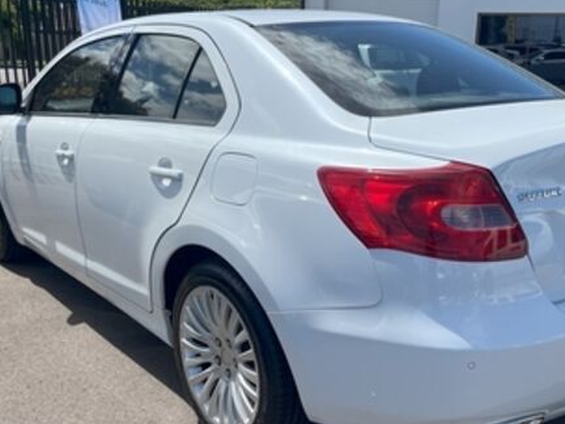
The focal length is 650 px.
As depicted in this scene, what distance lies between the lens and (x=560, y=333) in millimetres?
1890

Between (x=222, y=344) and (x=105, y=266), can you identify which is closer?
(x=222, y=344)

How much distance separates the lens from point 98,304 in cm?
412

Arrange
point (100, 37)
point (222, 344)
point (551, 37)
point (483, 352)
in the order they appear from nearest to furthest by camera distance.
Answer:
point (483, 352)
point (222, 344)
point (100, 37)
point (551, 37)

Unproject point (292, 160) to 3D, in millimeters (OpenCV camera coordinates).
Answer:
(34, -171, 2165)

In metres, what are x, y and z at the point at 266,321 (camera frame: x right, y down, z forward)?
(-0.06, 0.38, 2.25)

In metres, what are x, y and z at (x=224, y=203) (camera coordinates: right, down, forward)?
(-0.21, -0.03, 2.38)

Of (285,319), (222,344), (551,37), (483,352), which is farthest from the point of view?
(551,37)

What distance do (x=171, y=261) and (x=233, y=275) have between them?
473mm

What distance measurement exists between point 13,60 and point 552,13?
41.9ft

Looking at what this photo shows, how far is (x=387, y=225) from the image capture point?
1892 millimetres

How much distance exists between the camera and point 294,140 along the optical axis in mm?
2216

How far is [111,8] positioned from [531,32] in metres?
12.3

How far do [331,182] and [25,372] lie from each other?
83.0 inches

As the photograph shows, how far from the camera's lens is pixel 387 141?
2.01 m

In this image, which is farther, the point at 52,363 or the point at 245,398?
the point at 52,363

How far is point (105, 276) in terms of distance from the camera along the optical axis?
3.27 metres

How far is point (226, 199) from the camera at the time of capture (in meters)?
2.37

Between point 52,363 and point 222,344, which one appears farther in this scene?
point 52,363

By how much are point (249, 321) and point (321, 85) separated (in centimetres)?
87

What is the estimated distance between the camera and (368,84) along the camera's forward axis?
7.92 ft

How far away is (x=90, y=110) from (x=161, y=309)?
1.19 metres

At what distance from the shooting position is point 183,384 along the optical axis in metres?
2.83
